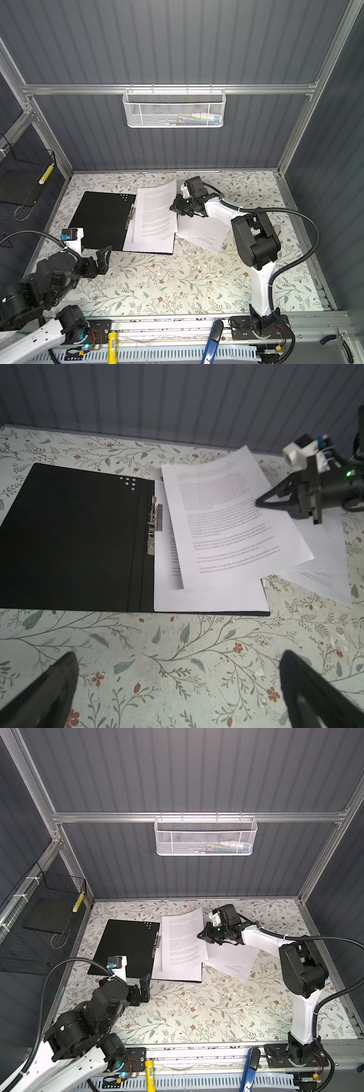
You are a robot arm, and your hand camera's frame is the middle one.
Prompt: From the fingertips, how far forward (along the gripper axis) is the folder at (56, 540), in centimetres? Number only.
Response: 27.5

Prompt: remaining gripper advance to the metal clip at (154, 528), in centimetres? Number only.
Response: 33.0

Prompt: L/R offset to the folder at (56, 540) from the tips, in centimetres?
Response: left: 21.4

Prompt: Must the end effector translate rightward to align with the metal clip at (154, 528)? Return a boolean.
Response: false

